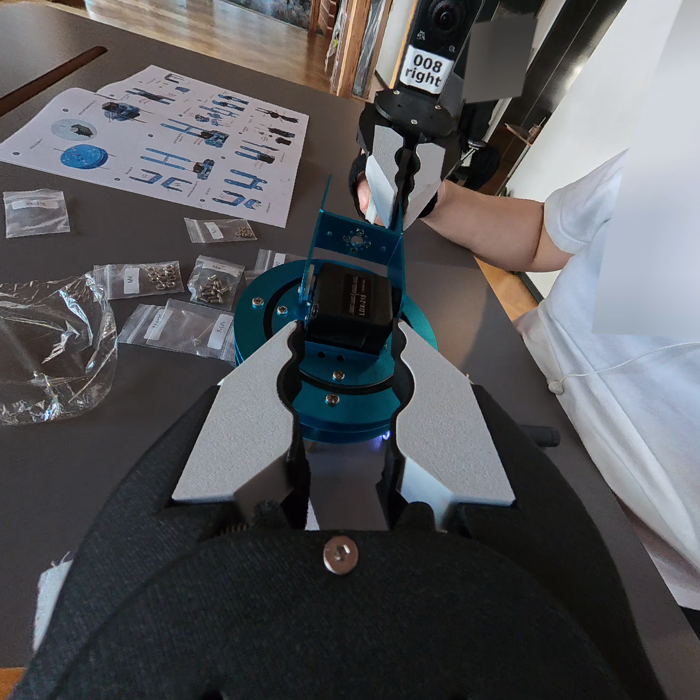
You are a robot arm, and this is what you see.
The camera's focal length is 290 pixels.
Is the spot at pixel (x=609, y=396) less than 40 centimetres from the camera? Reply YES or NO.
YES
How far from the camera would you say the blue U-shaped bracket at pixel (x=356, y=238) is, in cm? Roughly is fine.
19 centimetres
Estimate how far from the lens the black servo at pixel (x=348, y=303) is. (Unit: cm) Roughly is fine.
14 centimetres
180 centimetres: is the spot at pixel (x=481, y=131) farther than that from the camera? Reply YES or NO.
YES
